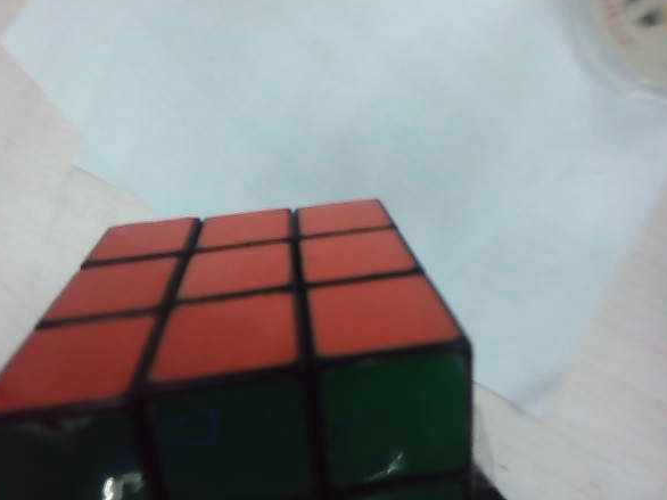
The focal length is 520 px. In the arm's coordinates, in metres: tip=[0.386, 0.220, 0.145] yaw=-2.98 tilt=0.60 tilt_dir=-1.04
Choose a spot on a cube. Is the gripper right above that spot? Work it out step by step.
Cube: at (269, 352)
Where the gripper would land: (274, 426)
Error right in the picture ≈ 0.009 m
Error up in the picture ≈ 0.021 m
Picture right, in the arm's axes = (cos(yaw), sin(yaw)) = (cos(-2.98), sin(-2.98)) = (-0.987, -0.161)
Picture up, in the arm's axes = (-sin(yaw), cos(yaw)) = (0.161, -0.987)
Move = error right × picture right + error up × picture up = 0.009 × (-0.987, -0.161) + 0.021 × (0.161, -0.987) = (-0.006, -0.022) m
New position = tip + move = (0.386, 0.220) + (-0.006, -0.022) = (0.380, 0.198) m
Distance to move = √((-0.006)² + (-0.022)²) = 0.023 m
Lined up (within 0.02 m)? 0.023 ≥ 0.02, so no
